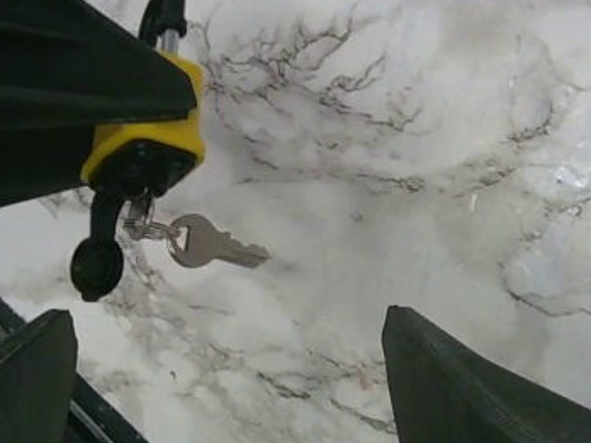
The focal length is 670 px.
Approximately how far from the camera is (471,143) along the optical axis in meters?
0.26

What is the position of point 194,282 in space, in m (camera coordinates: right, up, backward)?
(-0.052, -0.031, -0.336)

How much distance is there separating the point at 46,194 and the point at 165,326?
13.4 centimetres

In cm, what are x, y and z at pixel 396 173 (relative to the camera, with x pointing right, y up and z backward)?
(4.1, 1.9, -27.8)

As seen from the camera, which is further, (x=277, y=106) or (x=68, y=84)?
(x=277, y=106)

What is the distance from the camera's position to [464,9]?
0.27 metres

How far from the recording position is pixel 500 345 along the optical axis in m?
0.24

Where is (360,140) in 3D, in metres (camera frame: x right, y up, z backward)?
(0.028, 0.035, -0.291)

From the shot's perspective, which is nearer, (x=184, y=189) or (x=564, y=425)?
(x=564, y=425)

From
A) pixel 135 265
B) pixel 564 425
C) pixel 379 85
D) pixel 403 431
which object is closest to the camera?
pixel 564 425

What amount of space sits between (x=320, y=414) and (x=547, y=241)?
0.12 meters

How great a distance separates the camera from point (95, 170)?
0.703ft

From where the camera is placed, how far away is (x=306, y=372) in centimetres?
28.7

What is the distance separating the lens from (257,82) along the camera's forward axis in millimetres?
333

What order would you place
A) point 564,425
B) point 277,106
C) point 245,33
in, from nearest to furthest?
point 564,425 < point 277,106 < point 245,33

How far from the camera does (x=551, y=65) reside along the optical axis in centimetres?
24.7

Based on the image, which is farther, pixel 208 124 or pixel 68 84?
pixel 208 124

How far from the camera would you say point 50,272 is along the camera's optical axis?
41.5 cm

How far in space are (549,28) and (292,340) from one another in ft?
0.53

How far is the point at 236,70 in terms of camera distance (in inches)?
13.50

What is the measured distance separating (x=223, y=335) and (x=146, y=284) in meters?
0.06

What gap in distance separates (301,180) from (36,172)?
0.403ft

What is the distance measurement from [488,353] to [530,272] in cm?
3.3
